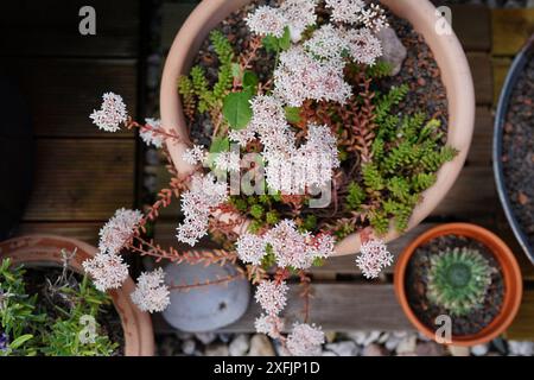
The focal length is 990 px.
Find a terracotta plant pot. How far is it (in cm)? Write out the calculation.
Position in the image: (500, 258)
Edge pixels: (402, 253), (520, 303)
Size in the image = √((520 - 402)² + (303 - 253)²) = 128 px
Actual size ≈ 12.1 cm
Depth = focal length · actual size / size in the image = 990 · 12.1 / 128 = 93.6 cm
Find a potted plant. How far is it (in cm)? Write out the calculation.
Position in the image: (459, 284)
Edge pixels: (399, 258), (517, 309)
Size in the image = √((517 - 399)² + (309 - 258)²) = 129 px
Actual size ≈ 12.4 cm
Depth = focal length · actual size / size in the image = 990 · 12.4 / 129 = 95.2 cm
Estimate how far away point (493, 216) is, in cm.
98.2
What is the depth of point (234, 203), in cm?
82.9
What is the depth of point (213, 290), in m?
0.95
